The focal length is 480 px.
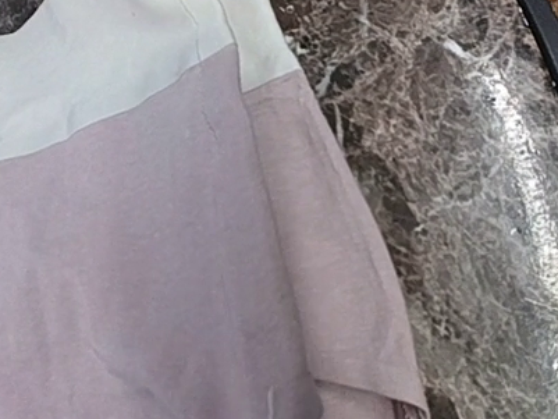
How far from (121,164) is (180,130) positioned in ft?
0.08

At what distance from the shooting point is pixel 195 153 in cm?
14.7

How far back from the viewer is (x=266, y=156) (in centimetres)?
14.2

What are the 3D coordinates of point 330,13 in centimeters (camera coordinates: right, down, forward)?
(1.8, -6.6, 15.2)

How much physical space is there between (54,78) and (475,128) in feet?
0.53

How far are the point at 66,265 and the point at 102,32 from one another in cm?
9.3

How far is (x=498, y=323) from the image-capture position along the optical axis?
0.12 m

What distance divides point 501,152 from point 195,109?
0.311 ft

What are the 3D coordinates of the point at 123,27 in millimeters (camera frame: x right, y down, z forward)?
(-60, -71, 170)

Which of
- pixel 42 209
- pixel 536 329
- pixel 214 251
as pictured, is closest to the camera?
pixel 536 329

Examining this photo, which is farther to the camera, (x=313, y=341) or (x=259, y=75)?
(x=259, y=75)

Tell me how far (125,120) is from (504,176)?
0.406 ft

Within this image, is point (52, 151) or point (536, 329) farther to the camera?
point (52, 151)

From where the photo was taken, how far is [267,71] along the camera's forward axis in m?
0.15

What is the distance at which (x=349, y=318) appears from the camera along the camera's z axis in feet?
0.41

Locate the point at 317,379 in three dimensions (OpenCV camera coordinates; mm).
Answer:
(11, 46, 124)

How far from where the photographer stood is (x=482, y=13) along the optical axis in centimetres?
13.6

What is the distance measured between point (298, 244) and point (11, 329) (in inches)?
4.43

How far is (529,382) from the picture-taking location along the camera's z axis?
4.37 inches

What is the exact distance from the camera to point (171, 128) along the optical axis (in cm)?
15.1

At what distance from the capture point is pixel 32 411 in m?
0.15

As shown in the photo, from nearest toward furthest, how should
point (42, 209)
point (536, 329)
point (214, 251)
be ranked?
point (536, 329) < point (214, 251) < point (42, 209)

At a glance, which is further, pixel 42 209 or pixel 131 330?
pixel 42 209
